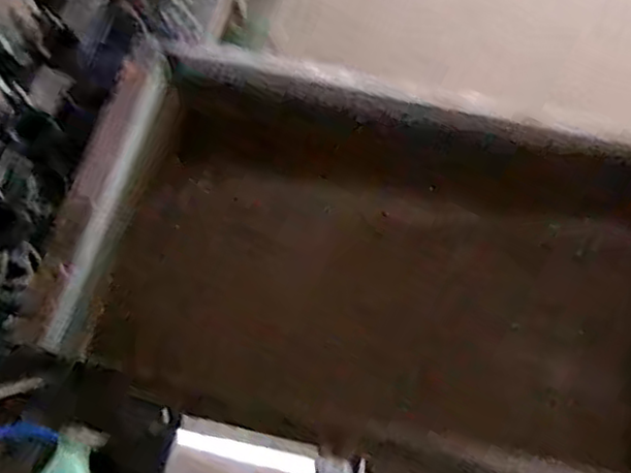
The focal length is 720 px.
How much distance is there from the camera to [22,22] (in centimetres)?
88.6

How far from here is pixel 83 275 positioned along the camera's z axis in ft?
2.759

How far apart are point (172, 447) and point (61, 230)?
1.060 ft

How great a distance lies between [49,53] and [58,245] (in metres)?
0.273

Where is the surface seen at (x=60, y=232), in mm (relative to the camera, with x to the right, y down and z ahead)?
(-296, -3, 826)

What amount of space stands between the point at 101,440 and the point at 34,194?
43.0 cm

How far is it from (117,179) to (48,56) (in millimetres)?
197

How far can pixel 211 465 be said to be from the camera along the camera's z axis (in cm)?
62.3

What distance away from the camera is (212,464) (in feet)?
2.045

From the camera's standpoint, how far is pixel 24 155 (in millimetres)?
914

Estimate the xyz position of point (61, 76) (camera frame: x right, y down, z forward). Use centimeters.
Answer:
(-33.8, -20.9, 95.9)

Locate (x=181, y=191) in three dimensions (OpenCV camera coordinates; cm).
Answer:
(-19.9, -6.4, 105.7)

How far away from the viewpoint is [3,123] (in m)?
0.867

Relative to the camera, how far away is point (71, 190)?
839 mm

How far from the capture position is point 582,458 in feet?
3.332

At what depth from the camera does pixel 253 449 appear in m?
0.652
